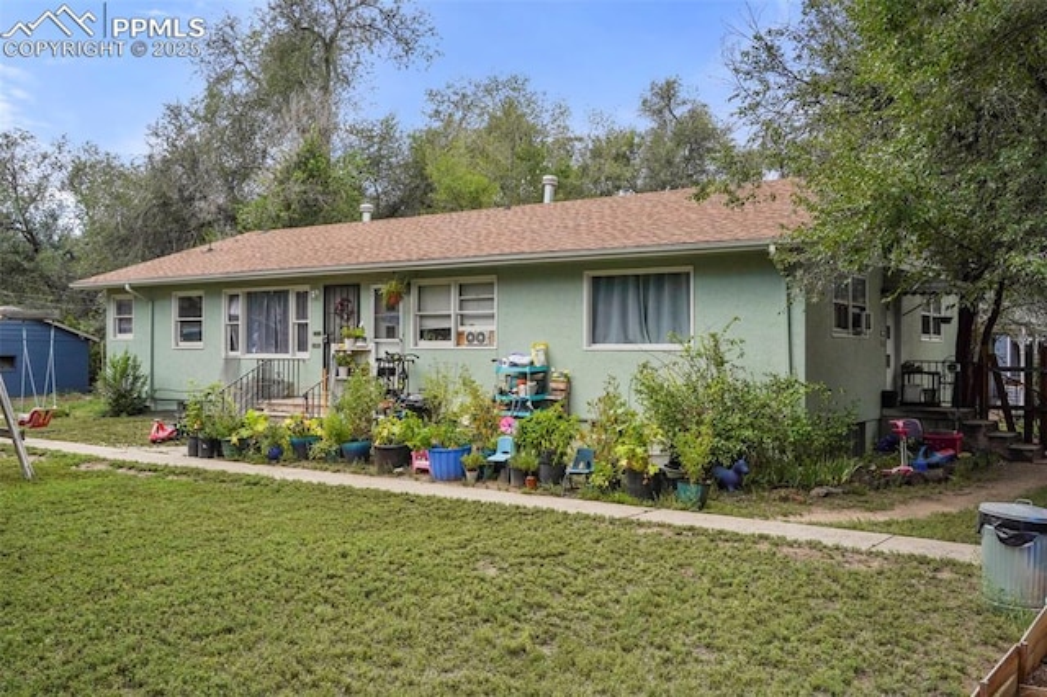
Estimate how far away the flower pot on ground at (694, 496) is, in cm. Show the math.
Opposite edges: (674, 492), (708, 496)
Physical size: about 30.6 cm
Apparent size = sqrt((708 - 674)^2 + (496 - 492)^2) = 34 px
Focal length: about 800 px
Depth = focal length * physical size / apparent size = 800 * 30.6 / 34 = 720.0 cm
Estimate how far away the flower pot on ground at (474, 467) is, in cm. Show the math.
Opposite edges: (472, 446), (477, 482)
Physical size: about 39.2 cm
Apparent size = sqrt((477 - 472)^2 + (482 - 446)^2) = 36 px
Depth = focal length * physical size / apparent size = 800 * 39.2 / 36 = 871.1 cm
